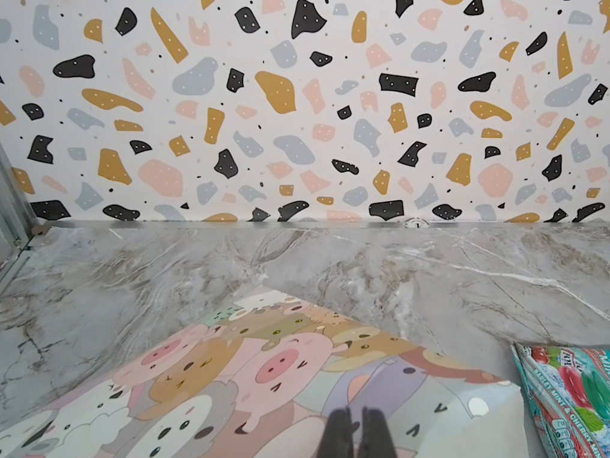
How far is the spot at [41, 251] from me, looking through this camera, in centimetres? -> Close to 58.5 centimetres.
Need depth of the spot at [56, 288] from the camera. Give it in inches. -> About 21.2 inches.
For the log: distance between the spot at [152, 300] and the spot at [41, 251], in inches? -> Straight line: 7.2 inches.
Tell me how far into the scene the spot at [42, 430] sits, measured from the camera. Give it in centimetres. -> 24.8 centimetres, roughly.
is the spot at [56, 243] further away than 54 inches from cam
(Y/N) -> N.
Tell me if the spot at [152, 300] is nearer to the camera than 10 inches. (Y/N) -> N.
